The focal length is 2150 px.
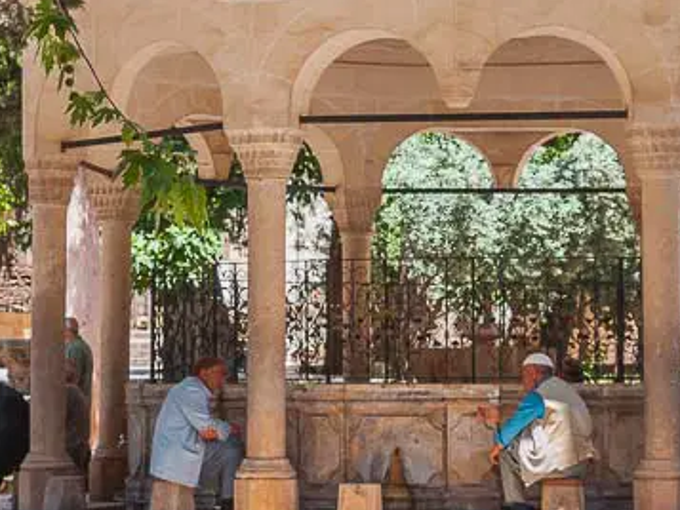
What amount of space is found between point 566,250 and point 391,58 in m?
6.40

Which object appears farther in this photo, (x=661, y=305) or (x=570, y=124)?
(x=570, y=124)

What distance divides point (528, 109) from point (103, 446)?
4.98m

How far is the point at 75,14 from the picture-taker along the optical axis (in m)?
15.1

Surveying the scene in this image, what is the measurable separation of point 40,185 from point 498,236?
1241cm

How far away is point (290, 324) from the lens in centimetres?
1563

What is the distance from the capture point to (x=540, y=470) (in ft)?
44.2

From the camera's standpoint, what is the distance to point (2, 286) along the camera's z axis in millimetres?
49358

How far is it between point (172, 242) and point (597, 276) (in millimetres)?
18228

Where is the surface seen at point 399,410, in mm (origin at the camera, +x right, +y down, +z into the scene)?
(397, 1044, 14534)

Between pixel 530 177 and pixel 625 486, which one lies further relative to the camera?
pixel 530 177

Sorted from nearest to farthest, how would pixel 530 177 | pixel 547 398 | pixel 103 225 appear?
pixel 547 398
pixel 103 225
pixel 530 177

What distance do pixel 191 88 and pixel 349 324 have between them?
3029 millimetres

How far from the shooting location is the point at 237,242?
31.4m

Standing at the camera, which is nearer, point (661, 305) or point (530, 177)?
point (661, 305)

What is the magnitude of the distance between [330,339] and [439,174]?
15.8 meters

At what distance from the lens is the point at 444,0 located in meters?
13.6

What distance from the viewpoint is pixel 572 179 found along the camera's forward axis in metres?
30.3

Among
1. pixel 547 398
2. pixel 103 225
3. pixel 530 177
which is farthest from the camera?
pixel 530 177

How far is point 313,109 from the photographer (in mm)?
18567

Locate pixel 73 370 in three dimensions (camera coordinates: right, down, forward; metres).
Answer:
(-2.04, 0.88, 16.43)

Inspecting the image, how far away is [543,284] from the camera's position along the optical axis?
15652 millimetres

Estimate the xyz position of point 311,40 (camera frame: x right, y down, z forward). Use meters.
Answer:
(-0.18, -1.38, 13.82)
